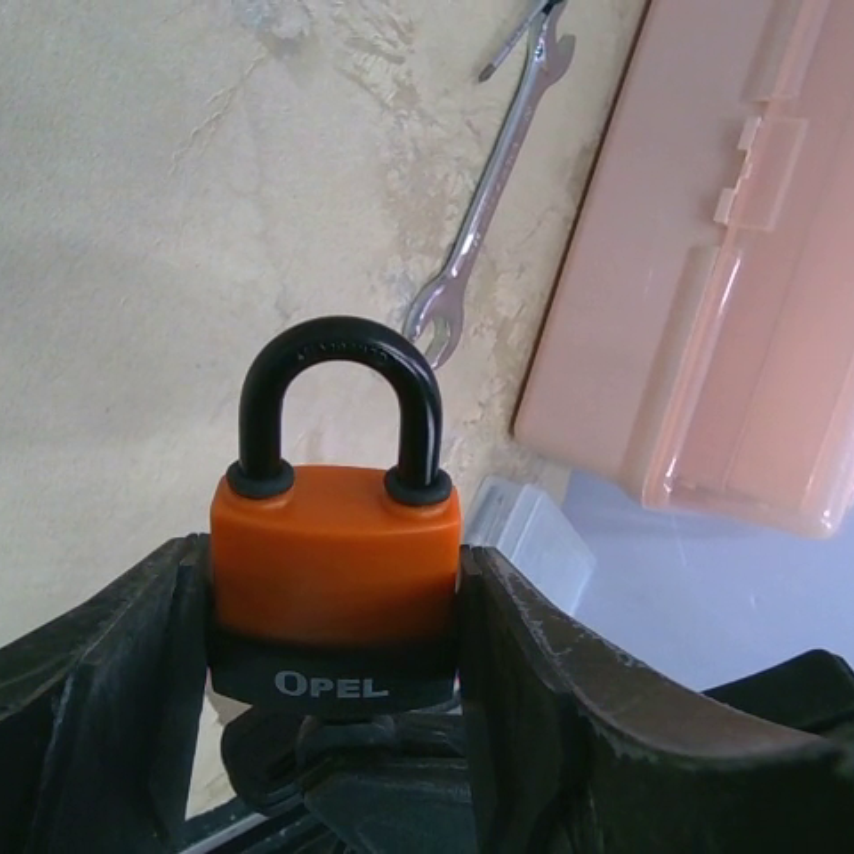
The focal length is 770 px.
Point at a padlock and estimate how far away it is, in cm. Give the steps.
Location: (335, 534)
Opposite edges: (332, 716), (338, 317)
Size in pixels = sqrt((338 - 332)^2 + (716 - 317)^2) = 399 px
True size: about 6.8 cm
Distance from the camera = focal length * true size / size in pixels = 770 * 6.8 / 399 = 13.1 cm
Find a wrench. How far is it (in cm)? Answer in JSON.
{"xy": [435, 312], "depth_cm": 41.8}
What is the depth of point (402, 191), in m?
0.373
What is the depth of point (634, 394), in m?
0.491
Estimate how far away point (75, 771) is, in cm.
7.3
